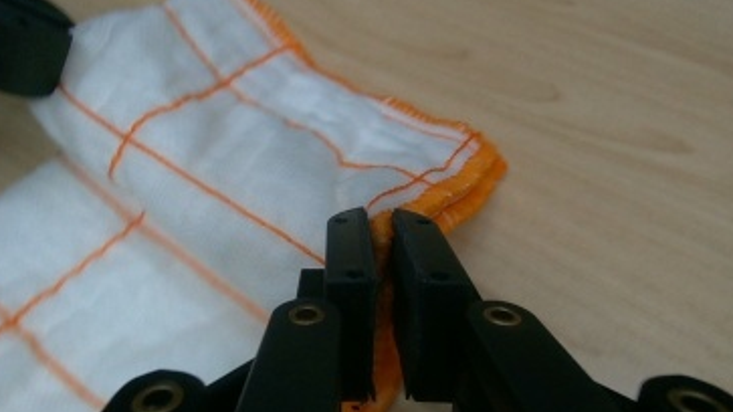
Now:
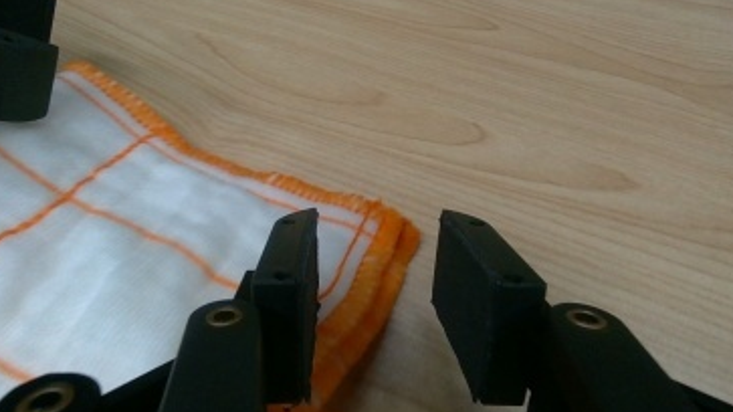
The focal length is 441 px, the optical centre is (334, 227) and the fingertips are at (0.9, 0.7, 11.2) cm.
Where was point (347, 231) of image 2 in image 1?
[454, 143]
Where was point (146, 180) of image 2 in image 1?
[284, 84]
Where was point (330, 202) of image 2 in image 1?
[439, 124]
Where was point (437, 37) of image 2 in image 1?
[518, 6]
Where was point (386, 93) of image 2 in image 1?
[471, 51]
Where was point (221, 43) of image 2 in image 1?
out of view
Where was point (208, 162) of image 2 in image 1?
[332, 79]
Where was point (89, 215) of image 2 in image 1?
[243, 102]
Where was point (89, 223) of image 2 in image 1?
[245, 107]
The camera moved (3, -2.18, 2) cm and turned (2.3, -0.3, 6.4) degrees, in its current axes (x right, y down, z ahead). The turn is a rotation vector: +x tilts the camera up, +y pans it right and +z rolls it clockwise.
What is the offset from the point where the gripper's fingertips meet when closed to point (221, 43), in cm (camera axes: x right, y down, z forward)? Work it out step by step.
In image 1: out of view, so can't triangulate
Estimated depth ≈ 20.0 cm
Right of the camera = (x − centre x) × depth ÷ focal length = (221 − 334) × 20.0 ÷ 441 = -5.1 cm
Down from the camera = (y − centre y) × depth ÷ focal length = (43 − 227) × 20.0 ÷ 441 = -8.3 cm
Offset = (right, down, depth) − fingertips = (-5.1, -8.3, 20.0) − (0.9, 0.7, 11.2) = (-6.0, -9.0, 8.8) cm
Between the fingers? no
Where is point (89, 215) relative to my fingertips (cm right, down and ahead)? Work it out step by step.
In image 1: (243, 102)
Lens distortion: small
Without the rotation = (243, 102) rotated by (-2.3, 0.3, -6.4) degrees = (234, 132)
Disparity in x = 234 − 89 = 145 px
Pixels from centre = 234 − 334 = -100 px
Depth = (focal length × move right − pixels from centre × move ahead) ÷ disparity = (441 × 3 − (-100) × 2) ÷ 145 = (1323 − (-200)) ÷ 145 = 1523 ÷ 145 = 10.5 cm
Right of the camera = (x − centre x) × depth ÷ focal length = (89 − 334) × 10.5 ÷ 441 = -5.8 cm
Down from the camera = (y − centre y) × depth ÷ focal length = (215 − 227) × 10.5 ÷ 441 = -0.3 cm
Offset = (right, down, depth) − fingertips = (-5.8, -0.3, 10.5) − (0.9, 0.7, 11.2) = (-6.7, -1.0, -0.7) cm
Between the fingers? no
